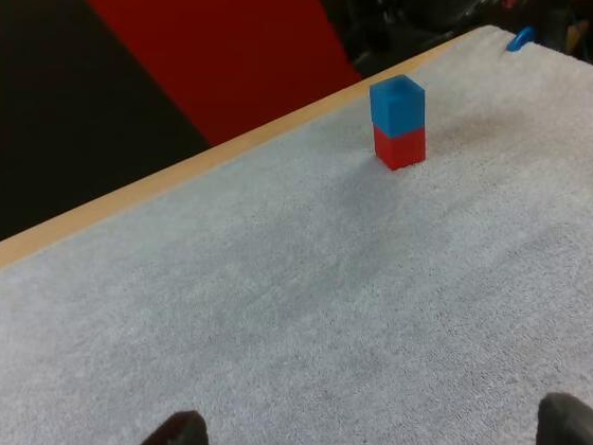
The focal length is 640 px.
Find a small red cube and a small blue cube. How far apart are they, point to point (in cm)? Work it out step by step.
Small red cube: pixel (399, 147), depth ≈ 61.5 cm
Small blue cube: pixel (397, 104), depth ≈ 58.5 cm
Difference across the image ≈ 3.4 cm
Depth difference = 61.5 - 58.5 = 3.0 cm
Straight-line distance = √(difference across the image² + depth difference²) = √(3.4² + 3.0²) = 4.5 cm
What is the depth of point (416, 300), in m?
0.50
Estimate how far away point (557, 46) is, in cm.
105.4
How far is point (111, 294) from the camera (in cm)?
54.6
